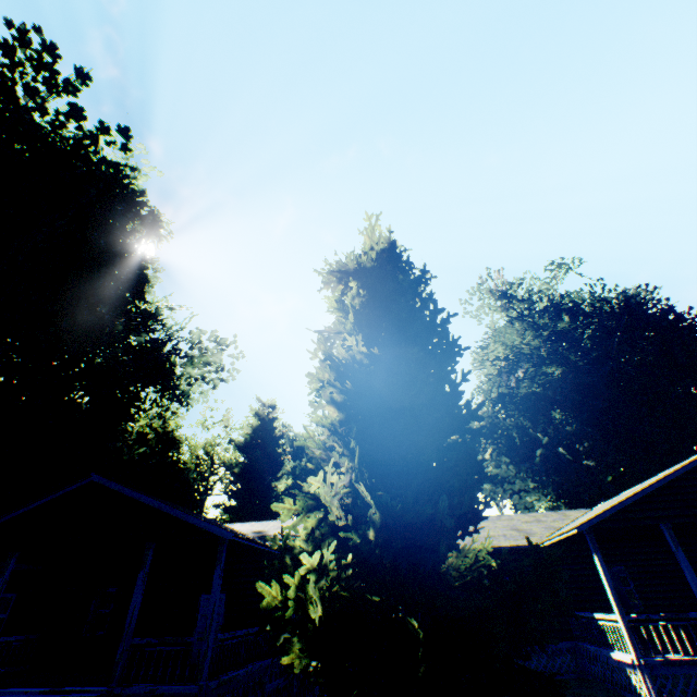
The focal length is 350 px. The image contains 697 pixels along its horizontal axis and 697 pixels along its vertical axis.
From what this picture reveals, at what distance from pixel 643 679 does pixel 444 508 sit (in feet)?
35.9

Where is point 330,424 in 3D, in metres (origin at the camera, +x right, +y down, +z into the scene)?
(-0.44, 1.85, 8.54)

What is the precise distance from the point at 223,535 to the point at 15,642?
12888mm

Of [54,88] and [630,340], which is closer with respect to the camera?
[54,88]

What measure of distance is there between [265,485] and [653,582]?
33.8 m

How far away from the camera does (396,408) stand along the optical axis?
772 centimetres

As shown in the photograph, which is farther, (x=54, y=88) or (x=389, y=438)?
(x=54, y=88)

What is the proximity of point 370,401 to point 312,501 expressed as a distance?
7.85 ft

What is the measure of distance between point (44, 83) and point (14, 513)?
1802 cm

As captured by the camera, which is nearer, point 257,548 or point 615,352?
point 257,548

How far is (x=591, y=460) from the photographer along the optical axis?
2669 cm

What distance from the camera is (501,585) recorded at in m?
6.32

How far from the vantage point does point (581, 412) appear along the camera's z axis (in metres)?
26.9

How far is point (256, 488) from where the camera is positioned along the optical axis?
3875 cm

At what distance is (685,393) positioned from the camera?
1277 inches

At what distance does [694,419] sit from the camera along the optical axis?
3212cm

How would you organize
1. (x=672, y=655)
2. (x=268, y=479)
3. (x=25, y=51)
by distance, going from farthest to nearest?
(x=268, y=479) → (x=25, y=51) → (x=672, y=655)

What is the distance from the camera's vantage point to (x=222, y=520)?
37562 mm

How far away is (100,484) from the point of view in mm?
12781

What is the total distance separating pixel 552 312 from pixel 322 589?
3011cm

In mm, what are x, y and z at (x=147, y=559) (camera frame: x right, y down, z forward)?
(-6360, 6670, 11031)

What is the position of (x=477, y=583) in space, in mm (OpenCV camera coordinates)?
(2433, 4425, 6570)

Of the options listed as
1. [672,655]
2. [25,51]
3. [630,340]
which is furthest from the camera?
[630,340]
